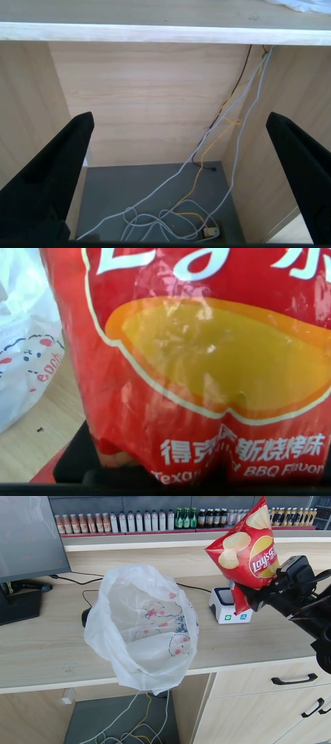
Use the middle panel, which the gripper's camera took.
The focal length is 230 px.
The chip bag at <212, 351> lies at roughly 51 mm from the camera.
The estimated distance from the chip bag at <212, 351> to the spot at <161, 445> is 27 mm.
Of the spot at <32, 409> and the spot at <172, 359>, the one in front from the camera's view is the spot at <172, 359>.
